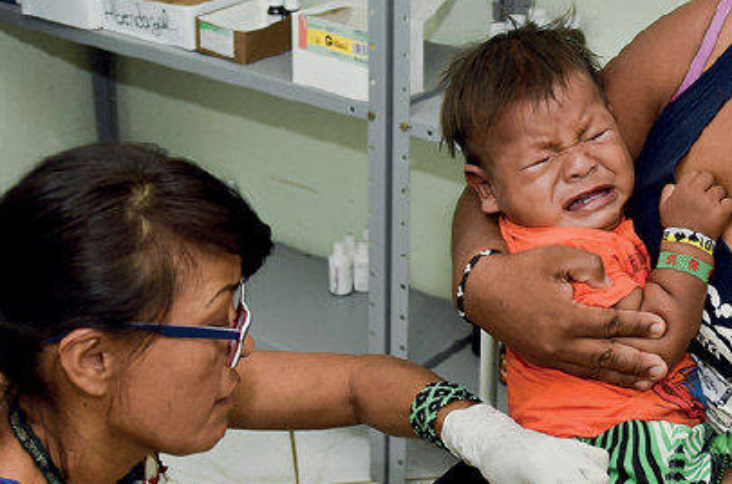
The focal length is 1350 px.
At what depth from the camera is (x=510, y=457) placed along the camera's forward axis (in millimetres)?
1470

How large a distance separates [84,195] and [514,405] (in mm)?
675

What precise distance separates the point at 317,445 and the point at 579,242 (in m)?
1.51

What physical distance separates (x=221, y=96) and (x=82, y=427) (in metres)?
2.15

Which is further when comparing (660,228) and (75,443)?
(660,228)

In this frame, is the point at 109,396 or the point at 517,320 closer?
the point at 109,396

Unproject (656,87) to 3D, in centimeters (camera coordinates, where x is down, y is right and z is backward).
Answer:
(-19, 36, -168)

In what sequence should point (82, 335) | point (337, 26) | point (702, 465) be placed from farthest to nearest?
point (337, 26)
point (702, 465)
point (82, 335)

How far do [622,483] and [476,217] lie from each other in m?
0.46

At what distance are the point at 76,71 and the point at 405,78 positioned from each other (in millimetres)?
1325

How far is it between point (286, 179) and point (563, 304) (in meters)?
1.92

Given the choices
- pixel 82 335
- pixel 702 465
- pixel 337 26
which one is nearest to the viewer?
pixel 82 335

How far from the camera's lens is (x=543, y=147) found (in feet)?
5.51

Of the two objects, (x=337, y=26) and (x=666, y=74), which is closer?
(x=666, y=74)

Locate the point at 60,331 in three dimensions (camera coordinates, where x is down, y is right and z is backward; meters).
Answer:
(0.08, -0.28, -1.25)

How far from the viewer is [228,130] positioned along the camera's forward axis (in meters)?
3.46

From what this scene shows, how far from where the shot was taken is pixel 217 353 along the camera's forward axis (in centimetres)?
132

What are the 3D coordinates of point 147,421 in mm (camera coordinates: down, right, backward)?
(176, -213, -1326)

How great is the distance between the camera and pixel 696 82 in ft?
5.33

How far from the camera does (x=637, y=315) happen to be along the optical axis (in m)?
1.49

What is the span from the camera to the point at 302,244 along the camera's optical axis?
11.4ft

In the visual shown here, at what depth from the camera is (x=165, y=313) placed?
127cm

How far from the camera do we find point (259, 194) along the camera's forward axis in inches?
138
